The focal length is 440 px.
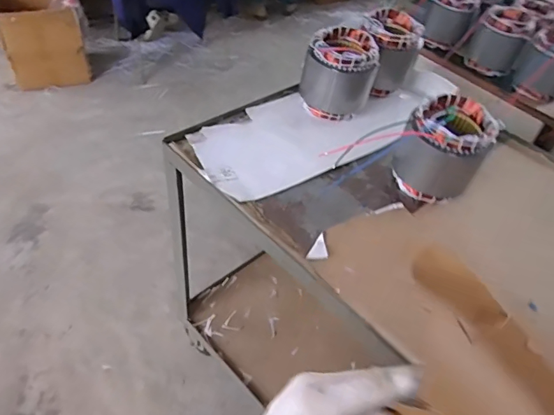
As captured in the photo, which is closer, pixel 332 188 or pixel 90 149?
pixel 332 188

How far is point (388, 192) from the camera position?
2.895ft

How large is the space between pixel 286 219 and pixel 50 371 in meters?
1.097

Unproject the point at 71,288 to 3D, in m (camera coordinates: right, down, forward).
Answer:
(-0.758, 0.298, 1.644)

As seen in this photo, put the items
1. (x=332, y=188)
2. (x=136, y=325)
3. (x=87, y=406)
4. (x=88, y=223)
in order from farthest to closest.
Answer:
(x=88, y=223) > (x=136, y=325) > (x=87, y=406) > (x=332, y=188)

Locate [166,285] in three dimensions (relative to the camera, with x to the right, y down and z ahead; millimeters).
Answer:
(-418, 295, 1678)

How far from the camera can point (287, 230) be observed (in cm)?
77.9

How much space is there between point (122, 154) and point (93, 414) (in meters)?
1.366

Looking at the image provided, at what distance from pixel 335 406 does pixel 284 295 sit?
3.981 ft

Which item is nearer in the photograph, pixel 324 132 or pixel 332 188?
pixel 332 188

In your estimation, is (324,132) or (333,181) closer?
(333,181)

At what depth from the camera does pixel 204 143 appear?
0.913 m

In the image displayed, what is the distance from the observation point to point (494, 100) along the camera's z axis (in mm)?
1405

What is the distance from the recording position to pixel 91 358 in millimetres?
1497

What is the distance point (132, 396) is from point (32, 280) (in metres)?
0.690

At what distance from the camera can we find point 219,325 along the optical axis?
136.0 cm

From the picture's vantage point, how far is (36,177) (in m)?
2.048

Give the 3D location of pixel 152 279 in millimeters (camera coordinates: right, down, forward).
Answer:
(-475, 273, 1691)

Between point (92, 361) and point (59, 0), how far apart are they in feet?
6.586

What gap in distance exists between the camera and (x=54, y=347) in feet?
4.874

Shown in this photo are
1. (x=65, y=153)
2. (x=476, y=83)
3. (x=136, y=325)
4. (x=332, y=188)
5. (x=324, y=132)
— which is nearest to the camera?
(x=332, y=188)

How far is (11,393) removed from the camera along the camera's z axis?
1328mm

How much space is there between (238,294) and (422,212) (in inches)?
29.76
